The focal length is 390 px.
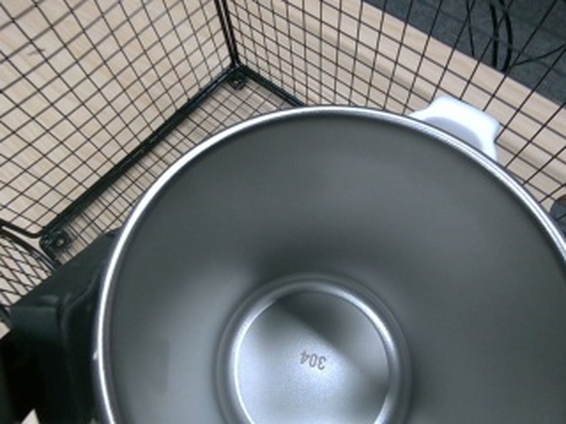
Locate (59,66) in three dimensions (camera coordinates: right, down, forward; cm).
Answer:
(-19.3, -12.6, 33.8)

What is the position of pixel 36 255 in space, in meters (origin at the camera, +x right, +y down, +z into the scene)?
(-0.163, 0.029, 0.260)

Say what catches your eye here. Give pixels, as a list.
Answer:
- steel cup (349, 292)

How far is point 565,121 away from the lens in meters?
0.275

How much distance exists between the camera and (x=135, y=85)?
0.322 meters

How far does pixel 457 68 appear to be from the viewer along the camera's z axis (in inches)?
11.84

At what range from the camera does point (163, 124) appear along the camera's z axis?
29.9 centimetres

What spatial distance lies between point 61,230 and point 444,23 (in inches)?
37.32

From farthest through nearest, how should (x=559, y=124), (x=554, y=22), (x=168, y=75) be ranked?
(x=554, y=22)
(x=168, y=75)
(x=559, y=124)

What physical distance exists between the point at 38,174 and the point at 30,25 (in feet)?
0.542

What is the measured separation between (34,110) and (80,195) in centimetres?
10.0

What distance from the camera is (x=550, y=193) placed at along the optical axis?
0.252 metres

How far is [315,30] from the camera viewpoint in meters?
0.333

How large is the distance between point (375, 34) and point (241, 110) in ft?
0.445

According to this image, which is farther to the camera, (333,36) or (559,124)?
(333,36)

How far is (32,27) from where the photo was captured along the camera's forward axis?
0.359 metres

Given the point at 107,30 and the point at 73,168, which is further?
the point at 107,30

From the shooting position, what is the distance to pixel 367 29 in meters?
0.329
